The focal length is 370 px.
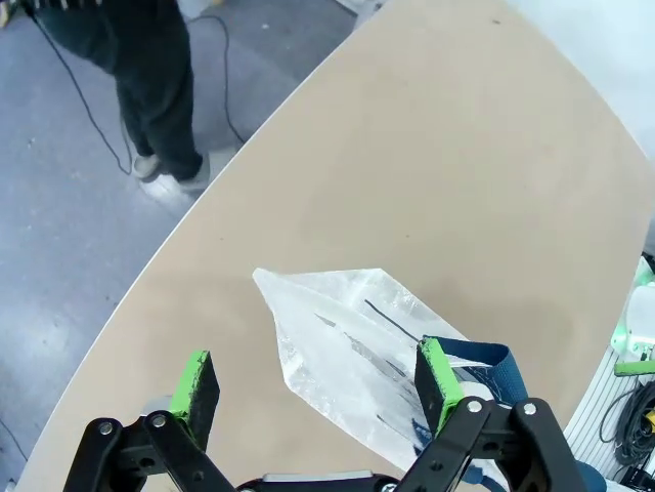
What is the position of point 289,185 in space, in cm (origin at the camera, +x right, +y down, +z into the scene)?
(-4.1, -7.1, 39.6)

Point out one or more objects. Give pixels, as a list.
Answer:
- bag [343, 343]

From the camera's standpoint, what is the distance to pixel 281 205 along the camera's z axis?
0.393 metres

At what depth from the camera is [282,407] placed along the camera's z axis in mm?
378

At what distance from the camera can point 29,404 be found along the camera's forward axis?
1.084 meters

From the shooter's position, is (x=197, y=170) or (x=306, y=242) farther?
(x=197, y=170)

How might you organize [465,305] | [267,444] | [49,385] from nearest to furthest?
[267,444], [465,305], [49,385]

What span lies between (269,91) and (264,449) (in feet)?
4.503

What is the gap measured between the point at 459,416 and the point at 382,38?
475 millimetres

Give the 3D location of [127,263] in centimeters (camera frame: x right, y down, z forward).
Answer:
(-71.4, 4.6, 119.9)

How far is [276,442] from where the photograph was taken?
1.224 feet

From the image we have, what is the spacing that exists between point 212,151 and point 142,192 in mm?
307

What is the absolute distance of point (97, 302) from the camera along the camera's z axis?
117.0cm

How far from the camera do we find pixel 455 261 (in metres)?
0.423

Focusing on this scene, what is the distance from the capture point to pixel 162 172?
48.76 inches

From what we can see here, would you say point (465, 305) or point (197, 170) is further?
point (197, 170)

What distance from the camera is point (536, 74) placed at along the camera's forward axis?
47.9 centimetres

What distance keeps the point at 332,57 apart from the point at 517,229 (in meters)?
0.322
